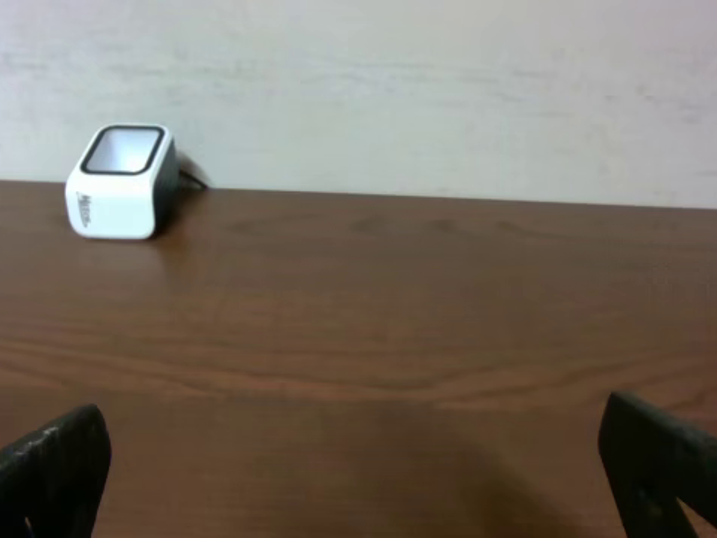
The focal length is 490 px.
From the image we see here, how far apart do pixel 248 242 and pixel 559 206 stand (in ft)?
1.225

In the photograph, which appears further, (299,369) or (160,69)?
(160,69)

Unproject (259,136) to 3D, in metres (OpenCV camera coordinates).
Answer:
(-0.119, -0.157, 0.572)

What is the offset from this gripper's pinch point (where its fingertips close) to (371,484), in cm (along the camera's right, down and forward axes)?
(1.0, 8.5, 17.2)

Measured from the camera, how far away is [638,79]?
532 mm

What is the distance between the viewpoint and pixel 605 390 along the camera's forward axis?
0.337 metres

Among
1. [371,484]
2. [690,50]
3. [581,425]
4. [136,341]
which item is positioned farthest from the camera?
[690,50]

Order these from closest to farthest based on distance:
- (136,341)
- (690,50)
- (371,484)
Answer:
1. (371,484)
2. (136,341)
3. (690,50)

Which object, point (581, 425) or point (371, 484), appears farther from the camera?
point (581, 425)

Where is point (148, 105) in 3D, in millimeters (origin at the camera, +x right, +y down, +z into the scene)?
(-246, -191, 556)

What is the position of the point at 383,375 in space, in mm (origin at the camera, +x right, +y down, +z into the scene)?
(17, 75, 340)

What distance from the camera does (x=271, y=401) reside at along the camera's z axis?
0.315 meters

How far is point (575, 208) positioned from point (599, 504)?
40.6 centimetres

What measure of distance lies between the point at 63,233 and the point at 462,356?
0.422 meters

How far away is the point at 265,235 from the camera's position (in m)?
0.509

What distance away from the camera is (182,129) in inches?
22.43

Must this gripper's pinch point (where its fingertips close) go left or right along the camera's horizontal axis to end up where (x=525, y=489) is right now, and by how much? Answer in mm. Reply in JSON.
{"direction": "right", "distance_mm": 95}

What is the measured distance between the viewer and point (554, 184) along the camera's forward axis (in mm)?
597

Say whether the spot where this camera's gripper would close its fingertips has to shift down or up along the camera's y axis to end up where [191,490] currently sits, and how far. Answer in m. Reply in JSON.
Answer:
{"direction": "down", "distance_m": 0.086}

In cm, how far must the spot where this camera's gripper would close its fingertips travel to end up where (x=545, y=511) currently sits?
21.5

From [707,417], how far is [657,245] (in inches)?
9.91

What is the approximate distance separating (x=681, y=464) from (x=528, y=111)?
0.539m

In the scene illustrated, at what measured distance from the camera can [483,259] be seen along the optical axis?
0.483m

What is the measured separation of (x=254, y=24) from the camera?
0.508 meters

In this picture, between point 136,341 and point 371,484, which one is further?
point 136,341

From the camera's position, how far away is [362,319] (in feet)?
1.294

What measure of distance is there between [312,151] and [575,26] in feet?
1.020
